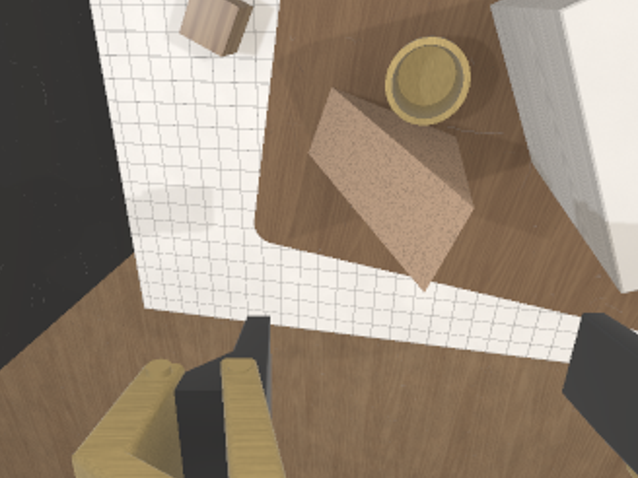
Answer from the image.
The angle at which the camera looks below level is 64 degrees.
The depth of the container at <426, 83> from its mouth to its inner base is 1.2 inches.
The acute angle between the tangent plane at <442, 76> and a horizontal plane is 1 degree.
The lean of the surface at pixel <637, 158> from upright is 90 degrees.
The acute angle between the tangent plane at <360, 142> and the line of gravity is 34 degrees.
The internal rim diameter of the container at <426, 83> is 1.7 inches.
